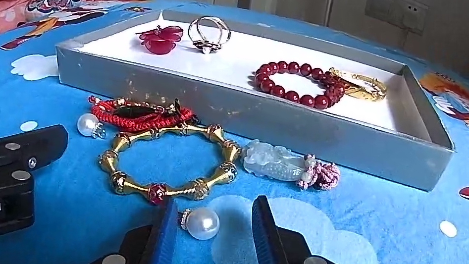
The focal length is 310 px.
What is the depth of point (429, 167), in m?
0.15
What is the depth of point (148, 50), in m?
0.30
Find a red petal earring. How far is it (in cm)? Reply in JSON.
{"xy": [161, 40], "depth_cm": 28.7}
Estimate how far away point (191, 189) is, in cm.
14.0
